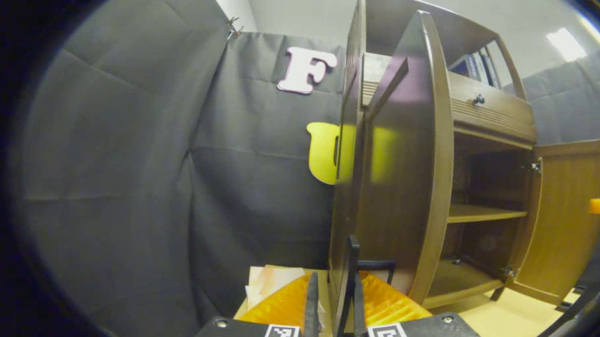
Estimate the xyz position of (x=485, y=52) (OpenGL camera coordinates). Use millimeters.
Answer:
(764, 588, -496)

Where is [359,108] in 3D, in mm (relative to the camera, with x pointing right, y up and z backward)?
(113, 132, -379)

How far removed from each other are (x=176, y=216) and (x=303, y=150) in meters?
0.613

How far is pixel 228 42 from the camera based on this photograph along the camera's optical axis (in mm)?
955

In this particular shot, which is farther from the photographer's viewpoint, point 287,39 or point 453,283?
point 287,39

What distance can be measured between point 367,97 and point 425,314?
1.320ft

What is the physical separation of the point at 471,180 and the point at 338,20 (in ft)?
7.568

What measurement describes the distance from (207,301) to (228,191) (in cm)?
61.9

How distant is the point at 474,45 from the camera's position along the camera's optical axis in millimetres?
519

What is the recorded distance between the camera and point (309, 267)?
0.856 metres

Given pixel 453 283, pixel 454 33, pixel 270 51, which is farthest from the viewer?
pixel 270 51

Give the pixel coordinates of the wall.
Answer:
(128, 194)

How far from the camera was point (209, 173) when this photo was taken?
0.821 meters

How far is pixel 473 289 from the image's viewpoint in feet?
1.191

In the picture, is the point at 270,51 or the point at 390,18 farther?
the point at 270,51

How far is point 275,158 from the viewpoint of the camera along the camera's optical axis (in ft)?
2.958

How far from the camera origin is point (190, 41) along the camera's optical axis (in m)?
0.671

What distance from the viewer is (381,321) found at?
0.065 metres
